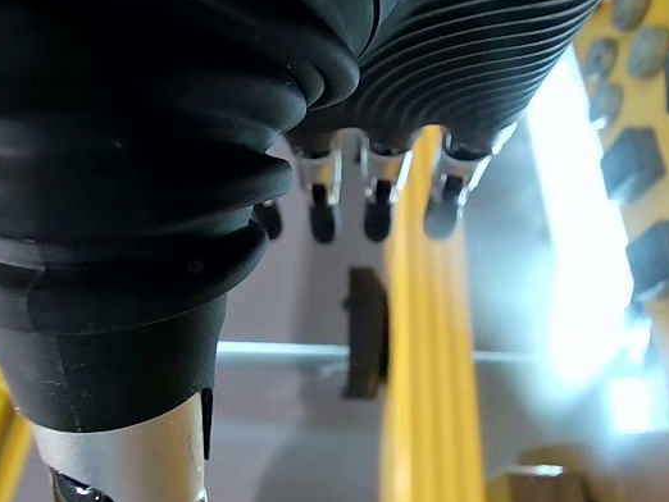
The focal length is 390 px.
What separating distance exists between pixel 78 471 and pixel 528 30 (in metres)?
0.123

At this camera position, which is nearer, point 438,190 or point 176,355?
point 176,355

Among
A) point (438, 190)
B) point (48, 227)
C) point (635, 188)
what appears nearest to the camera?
point (48, 227)

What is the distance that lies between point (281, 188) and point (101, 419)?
0.050m

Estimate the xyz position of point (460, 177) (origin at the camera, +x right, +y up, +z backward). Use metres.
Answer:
(0.051, 0.029, -0.159)

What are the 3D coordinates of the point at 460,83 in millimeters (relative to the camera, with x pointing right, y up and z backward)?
(32, 42, -101)

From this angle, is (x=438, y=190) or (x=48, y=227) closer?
(x=48, y=227)

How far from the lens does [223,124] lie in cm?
5.7

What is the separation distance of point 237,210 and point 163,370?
1.18 inches

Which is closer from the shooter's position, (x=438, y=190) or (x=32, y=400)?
(x=32, y=400)

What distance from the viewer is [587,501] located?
36.1 centimetres

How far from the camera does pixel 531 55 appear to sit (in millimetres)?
92

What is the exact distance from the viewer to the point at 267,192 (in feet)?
0.218

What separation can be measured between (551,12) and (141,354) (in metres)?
0.099

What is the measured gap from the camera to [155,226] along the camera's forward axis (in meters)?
0.051

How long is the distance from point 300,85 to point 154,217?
1.26 inches

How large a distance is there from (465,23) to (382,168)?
0.075 meters

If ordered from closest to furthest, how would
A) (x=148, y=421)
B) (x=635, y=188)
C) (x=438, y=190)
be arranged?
1. (x=148, y=421)
2. (x=438, y=190)
3. (x=635, y=188)

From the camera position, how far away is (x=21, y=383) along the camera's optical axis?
59mm

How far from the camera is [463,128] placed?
0.124 metres

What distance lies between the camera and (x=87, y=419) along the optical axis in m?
0.062

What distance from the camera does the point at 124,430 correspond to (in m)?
0.066

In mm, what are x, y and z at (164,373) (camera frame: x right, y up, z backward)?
(-29, -21, -65)
